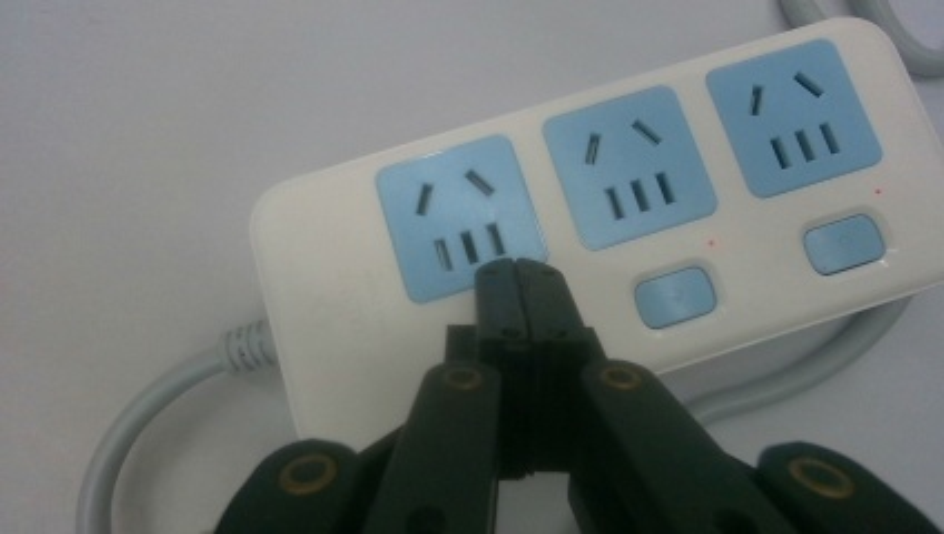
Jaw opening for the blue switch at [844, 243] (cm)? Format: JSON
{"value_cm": 1.1}
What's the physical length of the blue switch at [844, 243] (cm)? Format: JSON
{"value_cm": 1.7}
